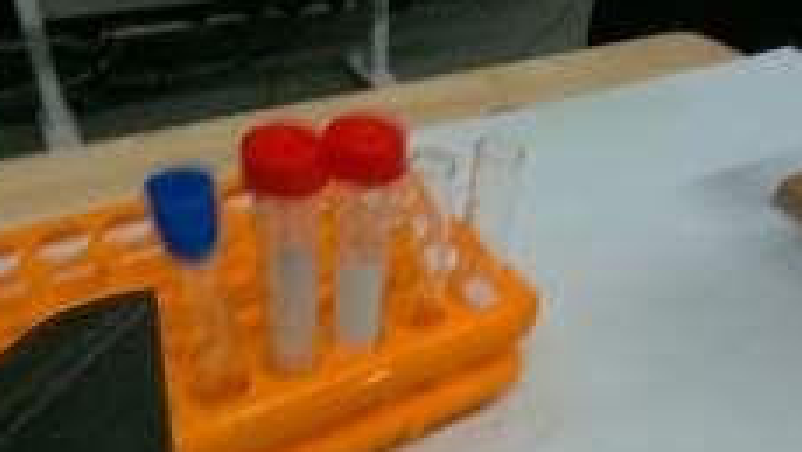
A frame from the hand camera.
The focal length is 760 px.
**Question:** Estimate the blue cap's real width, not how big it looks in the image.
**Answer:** 13 mm.

